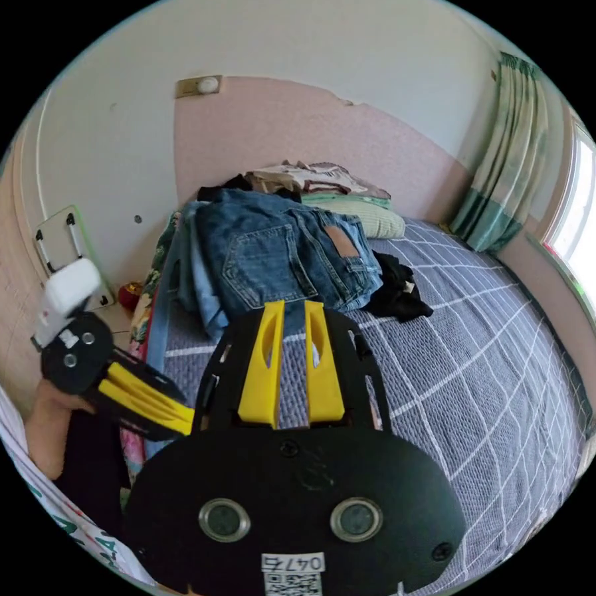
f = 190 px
Question: From the camera's point of view, which is nearer: the point at (317, 228) or the point at (327, 187)?
Answer: the point at (317, 228)

Question: camera to the point at (264, 255) distance pls
Answer in m.
Answer: roughly 0.315 meters

Question: So how far away from us is the point at (204, 240) in this picture (m)?
Answer: roughly 0.269 meters

Question: What's the distance to the point at (250, 436) from the camera position (m)?
Answer: roughly 0.046 meters

Question: Under 0.5 meters from the camera, the point at (436, 379)?
Answer: yes

Question: Estimate the real-world distance between the point at (250, 436) and the point at (264, 255). Answer in m.
Answer: roughly 0.296 meters

